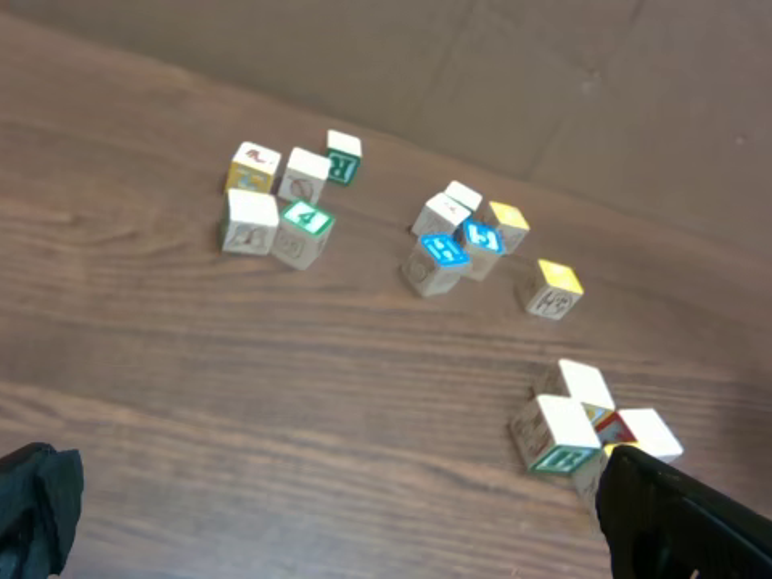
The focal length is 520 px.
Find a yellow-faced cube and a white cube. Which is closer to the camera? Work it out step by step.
Yellow-faced cube: pixel (256, 160), depth: about 37.0 cm
White cube: pixel (251, 209), depth: about 32.7 cm
Depths: 32.7 < 37.0
Answer: white cube
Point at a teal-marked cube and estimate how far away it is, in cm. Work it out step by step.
Pixel: (341, 143)
Edge pixels: (344, 134), (344, 184)
Span in the image = 184 - 134 = 50 px
Actual span: about 4.1 cm
Distance = focal length * actual span / span in the image = 520 * 4.1 / 50 = 42.6 cm
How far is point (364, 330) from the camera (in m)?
0.33
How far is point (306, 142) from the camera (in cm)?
48.2
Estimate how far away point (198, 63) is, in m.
0.52
